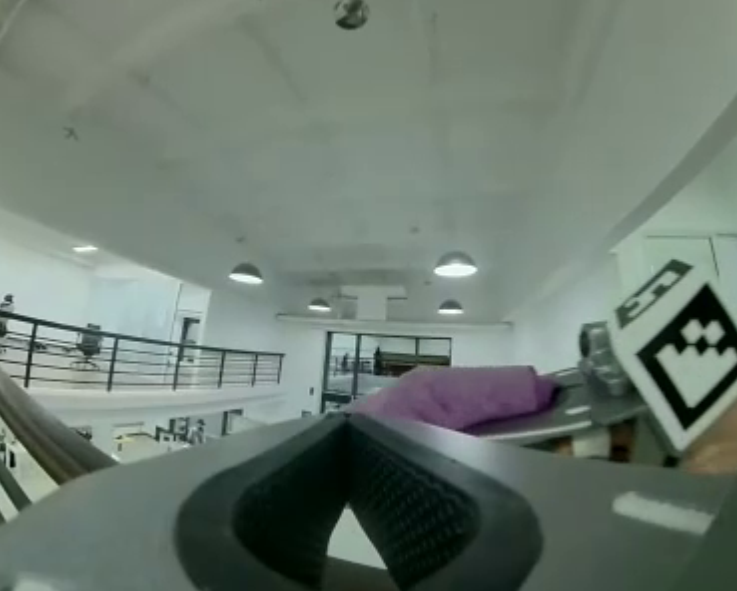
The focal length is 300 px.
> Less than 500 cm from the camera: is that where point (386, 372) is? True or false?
False.
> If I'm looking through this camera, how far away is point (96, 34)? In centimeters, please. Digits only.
146.5
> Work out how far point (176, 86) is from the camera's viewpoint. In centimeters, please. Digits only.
231.9
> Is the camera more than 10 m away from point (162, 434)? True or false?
False.
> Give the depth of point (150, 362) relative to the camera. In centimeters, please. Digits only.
449.1
